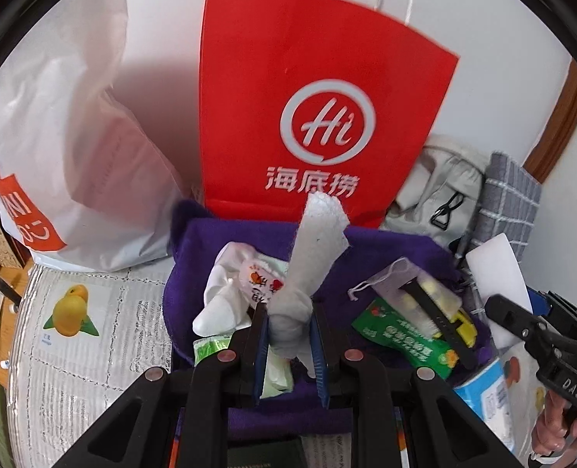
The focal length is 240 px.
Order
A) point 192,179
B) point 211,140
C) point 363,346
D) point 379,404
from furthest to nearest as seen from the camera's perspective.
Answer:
point 192,179, point 363,346, point 211,140, point 379,404

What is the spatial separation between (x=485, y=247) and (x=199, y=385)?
0.184m

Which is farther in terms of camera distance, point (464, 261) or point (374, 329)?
point (464, 261)

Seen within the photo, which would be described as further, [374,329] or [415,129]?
[374,329]

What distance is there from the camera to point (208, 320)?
15.9cm

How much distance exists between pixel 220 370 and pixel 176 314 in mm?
130

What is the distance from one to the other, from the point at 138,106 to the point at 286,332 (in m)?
0.304

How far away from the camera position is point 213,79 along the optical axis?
15.3 cm

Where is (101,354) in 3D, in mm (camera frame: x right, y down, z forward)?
(-184, 114, 157)

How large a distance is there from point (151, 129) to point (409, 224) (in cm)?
37.8

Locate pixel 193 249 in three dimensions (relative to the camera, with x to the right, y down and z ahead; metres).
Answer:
(-0.096, 0.015, 0.227)

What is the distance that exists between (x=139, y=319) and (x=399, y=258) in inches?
12.57

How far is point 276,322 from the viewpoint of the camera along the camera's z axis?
4.02 inches

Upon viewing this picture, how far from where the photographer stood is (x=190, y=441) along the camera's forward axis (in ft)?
0.122

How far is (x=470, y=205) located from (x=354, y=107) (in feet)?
0.766

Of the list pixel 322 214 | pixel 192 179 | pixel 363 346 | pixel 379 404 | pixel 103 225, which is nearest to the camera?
pixel 379 404

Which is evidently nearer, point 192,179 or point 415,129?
point 415,129

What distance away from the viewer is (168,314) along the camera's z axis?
0.171 meters

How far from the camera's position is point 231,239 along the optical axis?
251 millimetres

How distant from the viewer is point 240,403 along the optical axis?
6.3cm

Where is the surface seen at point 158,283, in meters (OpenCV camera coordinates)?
(-0.140, 0.052, 0.224)

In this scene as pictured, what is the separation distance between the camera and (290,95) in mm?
170

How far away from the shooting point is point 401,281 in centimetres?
26.1
